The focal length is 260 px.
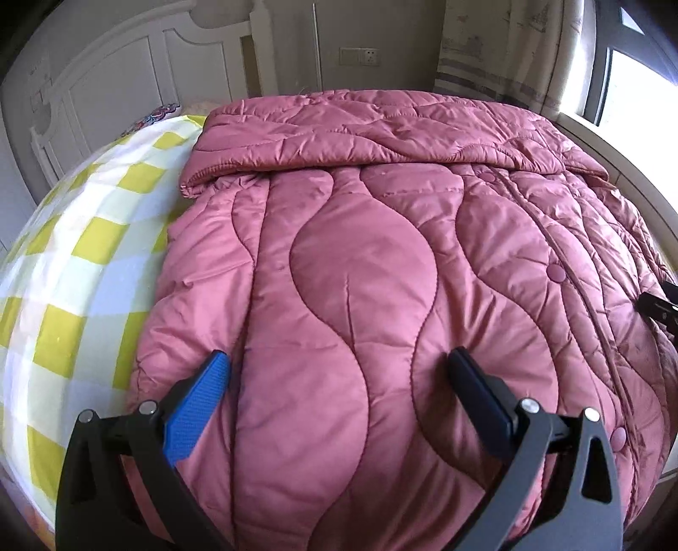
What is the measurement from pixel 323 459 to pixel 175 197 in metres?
0.264

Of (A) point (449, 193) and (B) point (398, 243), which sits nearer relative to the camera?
(B) point (398, 243)

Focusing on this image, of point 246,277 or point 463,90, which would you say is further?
point 463,90

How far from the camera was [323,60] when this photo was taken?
2.575 feet

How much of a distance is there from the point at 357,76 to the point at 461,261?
1.123 metres

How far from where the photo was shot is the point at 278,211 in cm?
16.2

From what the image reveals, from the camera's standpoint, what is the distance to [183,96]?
29.86 inches

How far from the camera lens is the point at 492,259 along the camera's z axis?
12.8cm

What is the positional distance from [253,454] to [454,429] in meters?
0.079

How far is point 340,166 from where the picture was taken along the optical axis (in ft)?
0.620

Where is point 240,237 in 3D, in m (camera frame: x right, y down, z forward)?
(-0.057, -0.025, 0.145)

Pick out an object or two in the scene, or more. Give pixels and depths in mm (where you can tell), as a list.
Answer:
- curtain [500, 47]
- white headboard [106, 85]
- large pink quilted coat [360, 263]: 133 mm

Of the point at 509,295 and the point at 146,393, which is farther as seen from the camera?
the point at 509,295

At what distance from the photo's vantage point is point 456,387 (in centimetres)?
9.1

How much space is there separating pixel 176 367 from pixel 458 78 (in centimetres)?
103.7

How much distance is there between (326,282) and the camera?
0.128 m

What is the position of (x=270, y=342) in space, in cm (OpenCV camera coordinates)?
(-3.0, 2.7, 10.9)

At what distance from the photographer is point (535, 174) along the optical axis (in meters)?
0.186
